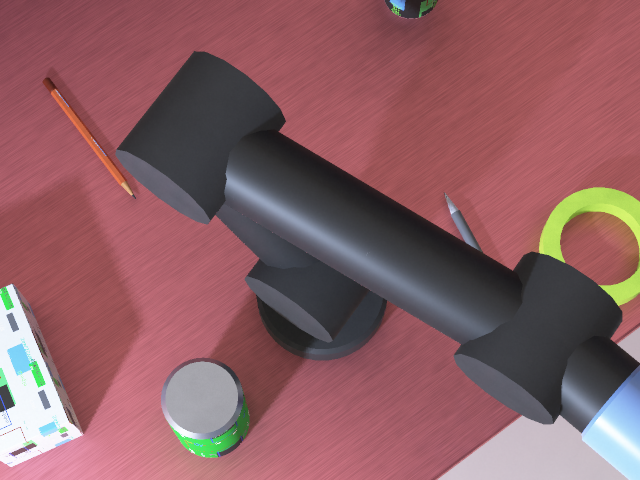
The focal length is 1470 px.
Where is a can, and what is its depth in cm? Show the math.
Position in the image: (206, 407)
Edges: (173, 428), (241, 385)
Span in pixels = sqrt((241 - 173)**2 + (428 - 385)**2) = 80 px
True span ~ 6.4 cm
Distance from the camera = focal length * true span / span in pixels = 1470 * 6.4 / 80 = 117.6 cm
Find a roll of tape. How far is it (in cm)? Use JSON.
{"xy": [600, 203], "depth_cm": 132.3}
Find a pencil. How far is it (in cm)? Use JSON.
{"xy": [87, 135], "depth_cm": 135.6}
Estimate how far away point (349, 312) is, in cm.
118.7
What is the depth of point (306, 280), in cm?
115.8
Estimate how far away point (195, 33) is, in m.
1.39
